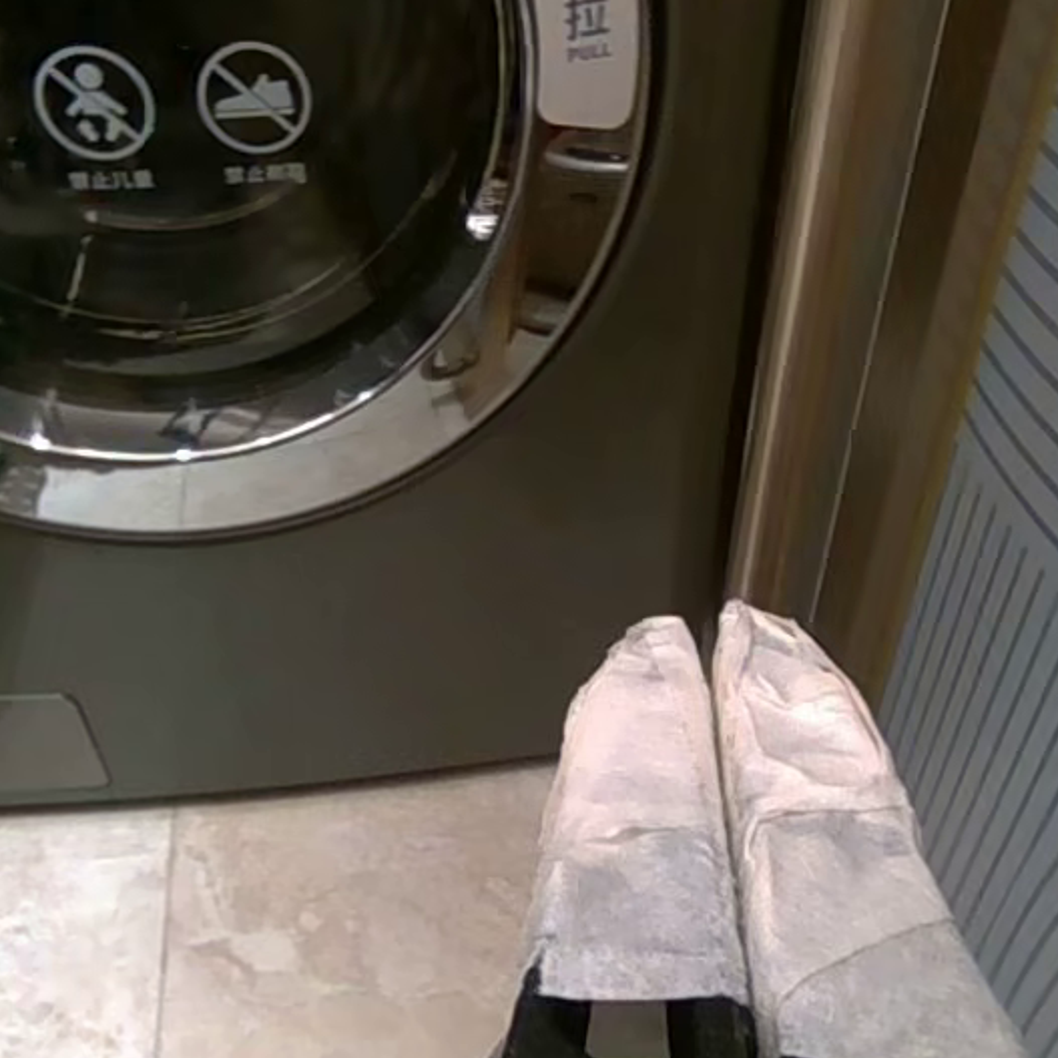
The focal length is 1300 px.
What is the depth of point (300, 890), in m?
0.996
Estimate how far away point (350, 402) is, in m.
0.756
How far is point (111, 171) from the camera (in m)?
0.645
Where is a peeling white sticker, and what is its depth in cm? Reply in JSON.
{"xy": [589, 67], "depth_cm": 63.3}
